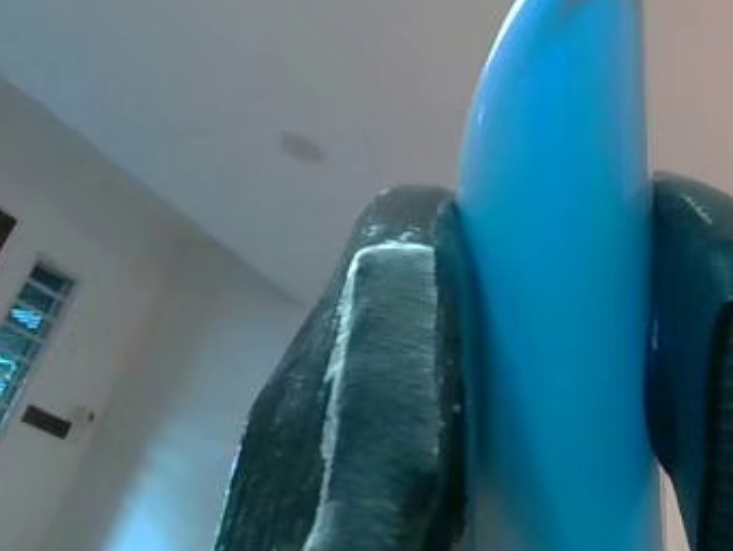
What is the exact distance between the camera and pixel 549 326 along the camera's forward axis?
81 mm

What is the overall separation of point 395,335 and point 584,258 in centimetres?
2.5

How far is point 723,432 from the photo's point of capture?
0.064m

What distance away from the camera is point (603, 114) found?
0.080 meters

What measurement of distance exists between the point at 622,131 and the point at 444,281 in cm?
2.7

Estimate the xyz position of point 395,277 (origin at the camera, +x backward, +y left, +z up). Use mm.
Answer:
(-67, -2, 0)

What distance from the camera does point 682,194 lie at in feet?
0.259

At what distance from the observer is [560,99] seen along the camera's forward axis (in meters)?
0.080

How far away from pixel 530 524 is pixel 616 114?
0.131ft

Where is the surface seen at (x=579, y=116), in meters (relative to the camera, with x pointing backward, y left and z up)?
(-0.080, -0.020, 0.015)

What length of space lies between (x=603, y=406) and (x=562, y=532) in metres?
0.013

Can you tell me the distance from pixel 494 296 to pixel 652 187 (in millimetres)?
20

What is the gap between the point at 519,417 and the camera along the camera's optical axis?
83 mm

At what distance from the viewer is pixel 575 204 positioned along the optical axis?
0.261 ft

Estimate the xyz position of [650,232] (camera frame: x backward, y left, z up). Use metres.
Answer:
(-0.081, -0.027, 0.004)

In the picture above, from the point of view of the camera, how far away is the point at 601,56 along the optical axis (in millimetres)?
80

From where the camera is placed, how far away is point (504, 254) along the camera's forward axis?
8.1 cm

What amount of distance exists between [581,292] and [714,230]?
14 mm
